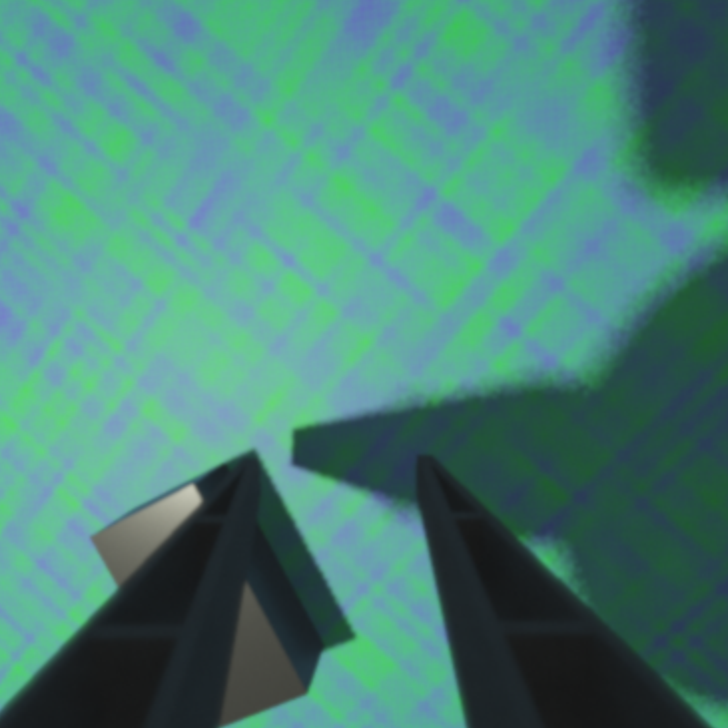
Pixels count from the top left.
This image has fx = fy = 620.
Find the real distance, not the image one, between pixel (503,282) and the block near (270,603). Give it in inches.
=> Approximately 3.1 in.
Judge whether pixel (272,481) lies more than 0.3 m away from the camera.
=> Nope.
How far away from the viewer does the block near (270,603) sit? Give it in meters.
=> Approximately 0.119 m.
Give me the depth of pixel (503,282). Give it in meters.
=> Approximately 0.122 m.
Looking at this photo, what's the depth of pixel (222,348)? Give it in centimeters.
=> Approximately 13.0 cm.
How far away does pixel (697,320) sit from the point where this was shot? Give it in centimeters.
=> Approximately 11.8 cm.
